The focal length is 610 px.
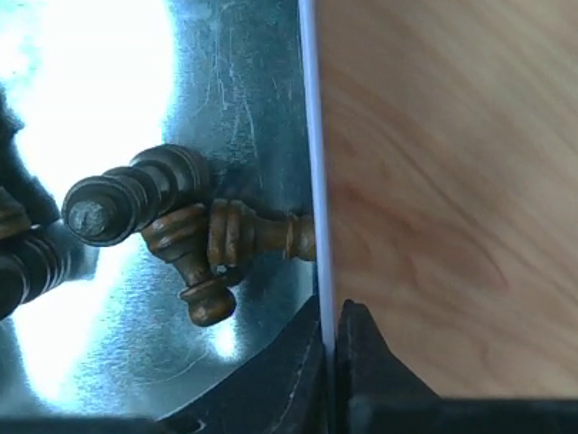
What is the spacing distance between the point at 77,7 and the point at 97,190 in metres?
0.048

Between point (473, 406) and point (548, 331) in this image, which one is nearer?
point (473, 406)

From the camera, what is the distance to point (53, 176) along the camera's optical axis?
0.158 metres

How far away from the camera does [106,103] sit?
0.152m

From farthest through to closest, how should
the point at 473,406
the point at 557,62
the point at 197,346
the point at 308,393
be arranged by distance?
the point at 197,346
the point at 557,62
the point at 308,393
the point at 473,406

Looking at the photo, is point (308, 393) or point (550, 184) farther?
point (550, 184)

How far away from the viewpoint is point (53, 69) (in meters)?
0.152

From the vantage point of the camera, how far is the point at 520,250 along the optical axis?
0.154 meters

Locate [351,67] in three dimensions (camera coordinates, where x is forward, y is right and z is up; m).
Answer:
(0.149, 0.016, 0.036)

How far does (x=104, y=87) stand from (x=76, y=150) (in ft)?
0.056

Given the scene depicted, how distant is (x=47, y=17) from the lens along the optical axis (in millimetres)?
150

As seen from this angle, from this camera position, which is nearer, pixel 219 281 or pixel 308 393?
pixel 308 393

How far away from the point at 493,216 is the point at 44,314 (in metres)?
0.119

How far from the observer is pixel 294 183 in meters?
0.148

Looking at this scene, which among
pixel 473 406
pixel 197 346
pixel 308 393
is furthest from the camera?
pixel 197 346

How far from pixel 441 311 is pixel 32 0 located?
0.125m

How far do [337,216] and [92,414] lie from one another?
0.283ft

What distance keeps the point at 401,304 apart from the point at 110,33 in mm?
98

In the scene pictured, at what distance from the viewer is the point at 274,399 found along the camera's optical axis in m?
0.084

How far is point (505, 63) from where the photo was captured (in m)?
0.144

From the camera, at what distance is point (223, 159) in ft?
0.494

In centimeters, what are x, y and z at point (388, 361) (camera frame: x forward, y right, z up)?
(9.8, 1.6, -2.4)

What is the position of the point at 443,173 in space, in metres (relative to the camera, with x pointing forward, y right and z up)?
(0.152, 0.039, 0.011)
